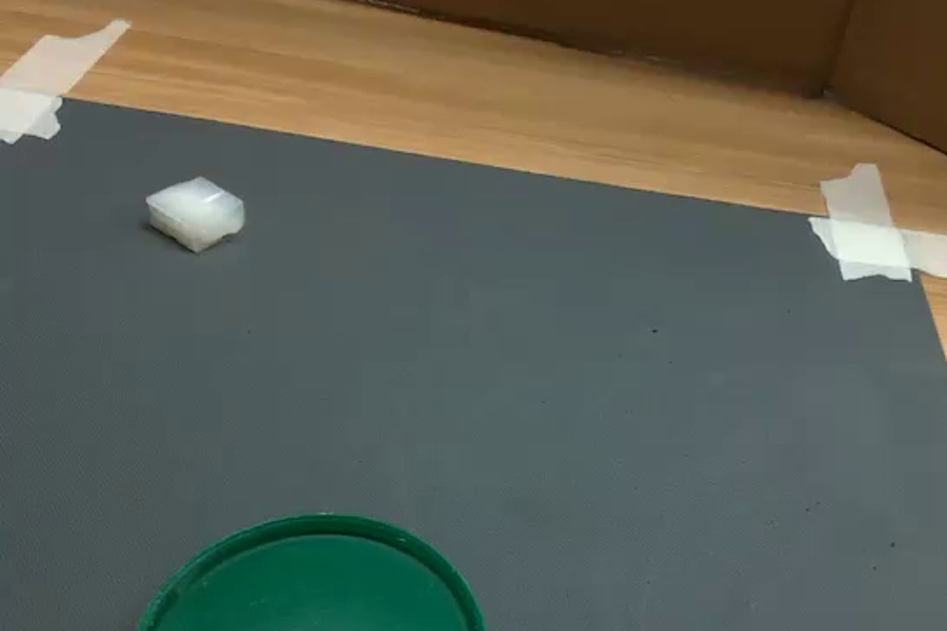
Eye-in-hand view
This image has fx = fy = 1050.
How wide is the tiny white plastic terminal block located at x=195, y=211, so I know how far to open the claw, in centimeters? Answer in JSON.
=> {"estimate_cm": 3}
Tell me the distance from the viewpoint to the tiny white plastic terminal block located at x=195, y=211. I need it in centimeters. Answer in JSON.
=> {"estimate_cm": 39}
